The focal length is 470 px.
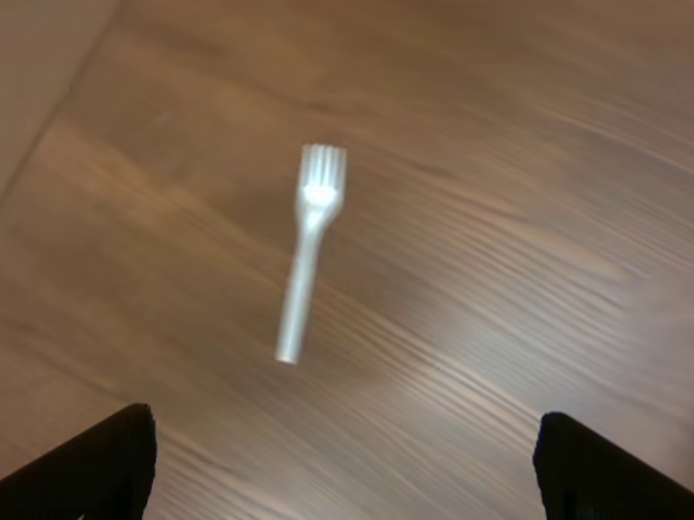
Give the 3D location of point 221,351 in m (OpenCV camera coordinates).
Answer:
(-0.100, 0.073, 0.375)

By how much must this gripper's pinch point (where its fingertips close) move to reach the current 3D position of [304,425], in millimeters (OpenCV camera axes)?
(-32, 94, 267)

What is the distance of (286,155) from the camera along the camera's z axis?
1.265 ft

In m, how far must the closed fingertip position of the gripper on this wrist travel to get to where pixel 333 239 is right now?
0.284

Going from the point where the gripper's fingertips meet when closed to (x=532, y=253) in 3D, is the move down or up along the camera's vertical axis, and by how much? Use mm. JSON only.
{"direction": "up", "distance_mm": 39}

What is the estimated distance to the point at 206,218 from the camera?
38.7 cm

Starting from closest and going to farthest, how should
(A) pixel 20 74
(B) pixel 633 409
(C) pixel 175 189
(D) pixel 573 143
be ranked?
(B) pixel 633 409
(D) pixel 573 143
(C) pixel 175 189
(A) pixel 20 74

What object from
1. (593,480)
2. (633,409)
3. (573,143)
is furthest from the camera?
(573,143)

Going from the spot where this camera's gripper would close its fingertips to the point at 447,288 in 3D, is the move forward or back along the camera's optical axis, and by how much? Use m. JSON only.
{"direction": "forward", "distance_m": 0.266}

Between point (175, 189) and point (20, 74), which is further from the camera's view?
point (20, 74)

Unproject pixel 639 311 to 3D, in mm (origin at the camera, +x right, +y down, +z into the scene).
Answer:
(217, 38, 345)

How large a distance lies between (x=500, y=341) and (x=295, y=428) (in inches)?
6.70

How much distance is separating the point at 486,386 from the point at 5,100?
48.2 centimetres

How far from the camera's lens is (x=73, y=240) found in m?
0.398

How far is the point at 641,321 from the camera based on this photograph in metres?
0.344

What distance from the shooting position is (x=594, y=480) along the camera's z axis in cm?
7.3

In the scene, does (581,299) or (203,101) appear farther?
(203,101)

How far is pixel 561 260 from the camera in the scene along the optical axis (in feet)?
1.162

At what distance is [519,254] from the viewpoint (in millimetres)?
358

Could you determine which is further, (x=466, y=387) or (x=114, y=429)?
(x=466, y=387)

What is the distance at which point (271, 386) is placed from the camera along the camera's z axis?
0.367 metres

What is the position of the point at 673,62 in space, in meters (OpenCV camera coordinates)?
(0.253, -0.153, 0.360)

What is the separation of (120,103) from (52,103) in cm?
6.5

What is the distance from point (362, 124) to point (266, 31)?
0.119m

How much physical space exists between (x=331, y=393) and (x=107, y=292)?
20.4 cm

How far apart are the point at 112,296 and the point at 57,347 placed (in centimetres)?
6.3

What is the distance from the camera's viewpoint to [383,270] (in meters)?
0.367
